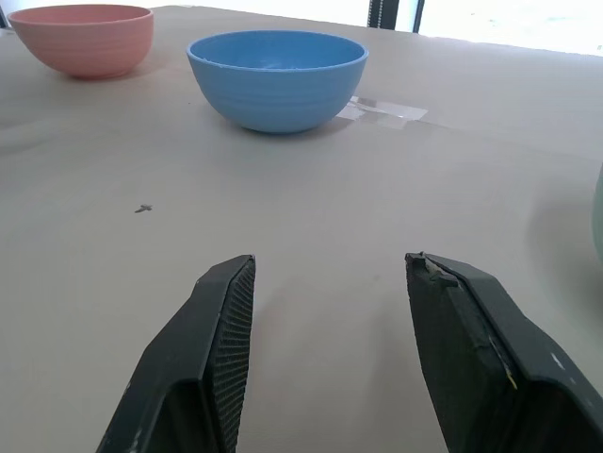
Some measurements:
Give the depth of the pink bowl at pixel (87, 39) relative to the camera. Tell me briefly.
It's about 33.4 cm away.
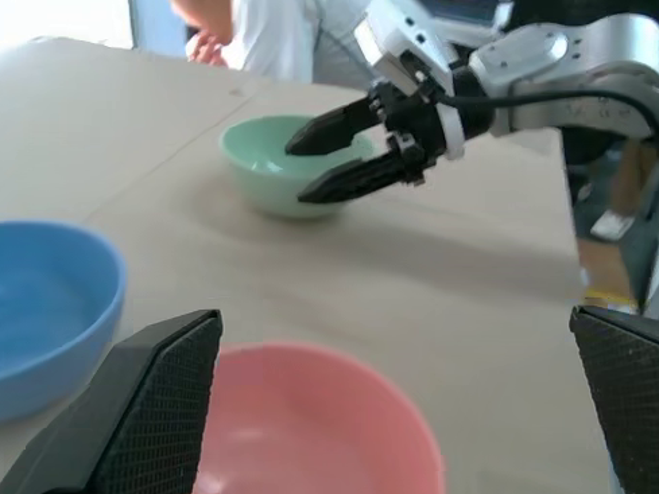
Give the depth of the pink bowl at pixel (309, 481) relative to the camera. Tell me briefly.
It's about 24.7 cm away.
